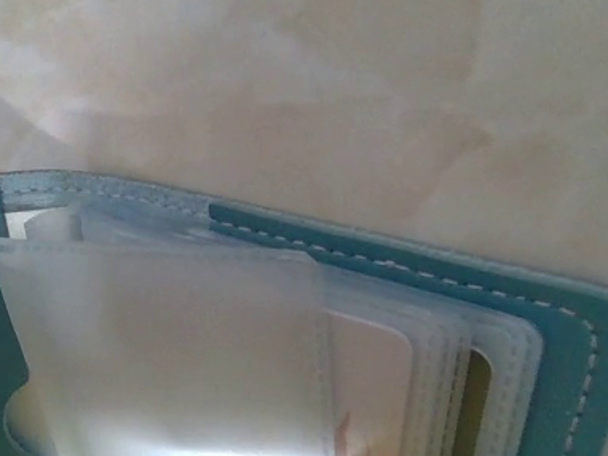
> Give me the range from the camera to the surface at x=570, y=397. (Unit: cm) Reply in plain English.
In camera coordinates, the surface at x=570, y=397 has a depth of 7.6 centimeters.
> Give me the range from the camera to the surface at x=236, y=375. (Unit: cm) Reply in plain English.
In camera coordinates, the surface at x=236, y=375 has a depth of 9.0 centimeters.
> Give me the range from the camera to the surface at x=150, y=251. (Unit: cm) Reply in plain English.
In camera coordinates, the surface at x=150, y=251 has a depth of 8.8 centimeters.
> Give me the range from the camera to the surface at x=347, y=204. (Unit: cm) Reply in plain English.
In camera coordinates, the surface at x=347, y=204 has a depth of 8.7 centimeters.
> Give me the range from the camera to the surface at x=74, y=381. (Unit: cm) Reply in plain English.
In camera coordinates, the surface at x=74, y=381 has a depth of 10.3 centimeters.
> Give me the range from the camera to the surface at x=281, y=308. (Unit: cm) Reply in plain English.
In camera coordinates, the surface at x=281, y=308 has a depth of 8.4 centimeters.
